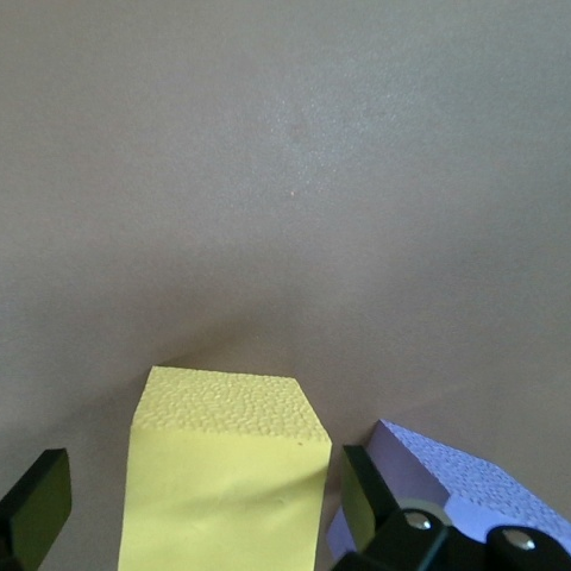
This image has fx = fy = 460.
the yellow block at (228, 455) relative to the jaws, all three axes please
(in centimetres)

0.8 cm to the right, 1.2 cm up and 2.4 cm back from the fingertips.

